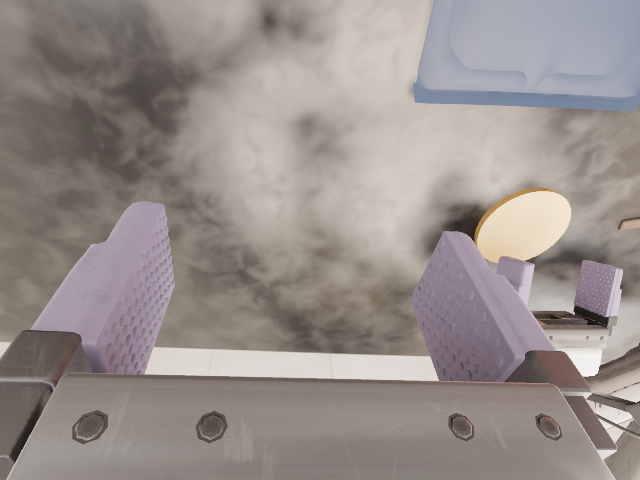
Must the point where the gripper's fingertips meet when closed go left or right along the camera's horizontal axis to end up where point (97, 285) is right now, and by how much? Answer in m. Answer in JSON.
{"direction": "left", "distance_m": 0.046}

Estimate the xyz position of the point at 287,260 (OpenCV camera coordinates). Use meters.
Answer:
(-0.041, 0.026, 0.441)

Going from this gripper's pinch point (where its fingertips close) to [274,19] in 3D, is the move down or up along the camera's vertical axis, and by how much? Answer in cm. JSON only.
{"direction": "up", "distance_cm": 18.1}

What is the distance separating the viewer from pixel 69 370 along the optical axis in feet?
0.22

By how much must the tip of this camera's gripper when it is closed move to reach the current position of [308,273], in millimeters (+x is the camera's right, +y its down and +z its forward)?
(-9, 37, 327)

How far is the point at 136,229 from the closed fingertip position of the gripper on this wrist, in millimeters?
57

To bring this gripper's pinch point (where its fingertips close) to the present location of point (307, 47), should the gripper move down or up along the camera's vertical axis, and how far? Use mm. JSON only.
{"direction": "up", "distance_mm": 167}

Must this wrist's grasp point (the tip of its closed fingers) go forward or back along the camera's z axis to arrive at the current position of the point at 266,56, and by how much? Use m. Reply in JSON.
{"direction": "forward", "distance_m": 0.164}

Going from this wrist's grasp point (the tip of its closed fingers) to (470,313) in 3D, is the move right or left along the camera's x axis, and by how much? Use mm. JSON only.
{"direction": "right", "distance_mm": 51}

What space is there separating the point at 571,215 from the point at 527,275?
6.10 inches

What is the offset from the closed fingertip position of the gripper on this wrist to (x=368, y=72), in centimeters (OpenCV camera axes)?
(4.8, -15.3, 17.8)

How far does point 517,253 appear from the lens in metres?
0.45

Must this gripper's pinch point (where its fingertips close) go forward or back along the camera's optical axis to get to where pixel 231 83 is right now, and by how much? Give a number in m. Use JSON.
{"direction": "forward", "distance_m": 0.175}

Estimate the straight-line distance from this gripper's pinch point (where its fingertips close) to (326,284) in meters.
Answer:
0.35

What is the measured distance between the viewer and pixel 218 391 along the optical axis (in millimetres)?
61

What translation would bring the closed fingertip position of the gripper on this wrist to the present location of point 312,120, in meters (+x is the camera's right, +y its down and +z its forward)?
(-0.002, -0.119, 0.201)

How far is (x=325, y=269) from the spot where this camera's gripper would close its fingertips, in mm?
326

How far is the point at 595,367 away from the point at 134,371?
0.44 m

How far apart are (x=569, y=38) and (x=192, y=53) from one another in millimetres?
314

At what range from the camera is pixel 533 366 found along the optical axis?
0.09 metres
